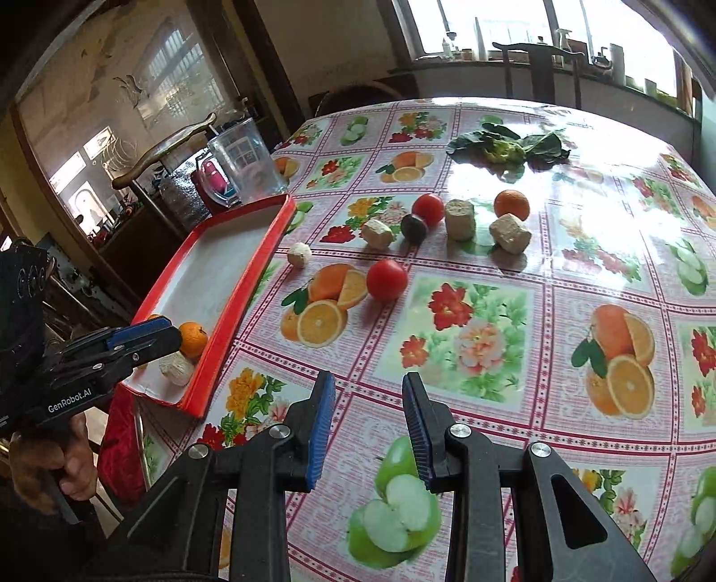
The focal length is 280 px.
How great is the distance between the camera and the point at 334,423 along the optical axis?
0.17 m

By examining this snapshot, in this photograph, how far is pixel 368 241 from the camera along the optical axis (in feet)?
0.84

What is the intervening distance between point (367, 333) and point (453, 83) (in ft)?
5.24

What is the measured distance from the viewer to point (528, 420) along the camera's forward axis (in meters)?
0.13

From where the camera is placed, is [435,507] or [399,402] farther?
[399,402]

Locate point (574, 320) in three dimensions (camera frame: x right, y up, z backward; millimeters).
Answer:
(154, -9, -159)

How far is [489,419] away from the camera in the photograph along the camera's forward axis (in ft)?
0.47

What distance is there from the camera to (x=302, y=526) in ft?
0.42

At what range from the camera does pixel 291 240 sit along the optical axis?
32.1 centimetres

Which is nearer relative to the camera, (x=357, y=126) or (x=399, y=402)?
(x=399, y=402)

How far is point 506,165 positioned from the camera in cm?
29.2

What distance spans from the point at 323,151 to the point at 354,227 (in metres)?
0.26

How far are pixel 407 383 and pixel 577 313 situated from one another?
0.501 feet

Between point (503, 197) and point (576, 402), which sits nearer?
point (576, 402)

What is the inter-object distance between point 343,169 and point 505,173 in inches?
9.82

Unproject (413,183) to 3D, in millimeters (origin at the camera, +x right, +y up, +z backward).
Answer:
(62, 158, -321)

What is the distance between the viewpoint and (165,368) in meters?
0.21

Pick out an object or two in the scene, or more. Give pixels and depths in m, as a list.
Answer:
- tablecloth [513, 321]: 0.176 m
